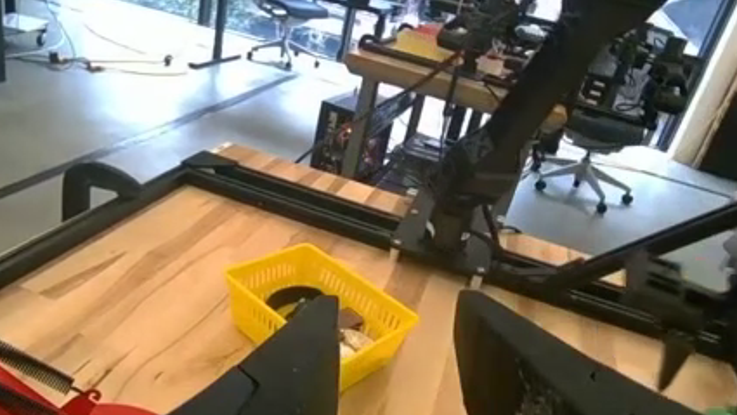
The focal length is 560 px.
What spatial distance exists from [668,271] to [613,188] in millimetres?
3551

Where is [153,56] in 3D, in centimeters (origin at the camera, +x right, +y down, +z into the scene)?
(-169.4, -118.7, 437.2)

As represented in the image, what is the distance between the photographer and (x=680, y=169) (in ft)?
13.906

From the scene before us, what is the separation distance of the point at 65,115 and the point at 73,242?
2.949 metres

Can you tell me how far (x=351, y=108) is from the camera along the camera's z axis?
8.643 feet

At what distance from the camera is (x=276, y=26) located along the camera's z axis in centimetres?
477.2

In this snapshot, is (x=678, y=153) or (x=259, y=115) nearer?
(x=259, y=115)

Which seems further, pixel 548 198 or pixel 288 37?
pixel 288 37

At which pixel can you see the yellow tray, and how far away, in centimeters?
(384, 346), 48.2 centimeters

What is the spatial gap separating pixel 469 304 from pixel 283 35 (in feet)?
16.023

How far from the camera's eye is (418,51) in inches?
79.74

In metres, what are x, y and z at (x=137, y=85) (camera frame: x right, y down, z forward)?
(-1.606, -0.844, 3.857)

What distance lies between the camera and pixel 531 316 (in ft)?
2.165

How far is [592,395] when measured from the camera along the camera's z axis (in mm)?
66

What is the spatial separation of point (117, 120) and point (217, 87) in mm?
1117

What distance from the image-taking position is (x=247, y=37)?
4.871m

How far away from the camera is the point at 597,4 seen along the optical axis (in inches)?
19.40

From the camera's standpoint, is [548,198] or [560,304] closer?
[560,304]
